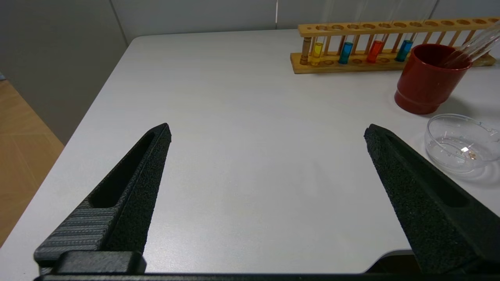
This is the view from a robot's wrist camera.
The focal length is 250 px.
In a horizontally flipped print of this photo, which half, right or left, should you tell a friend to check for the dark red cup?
left

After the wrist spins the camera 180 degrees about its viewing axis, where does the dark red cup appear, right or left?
left

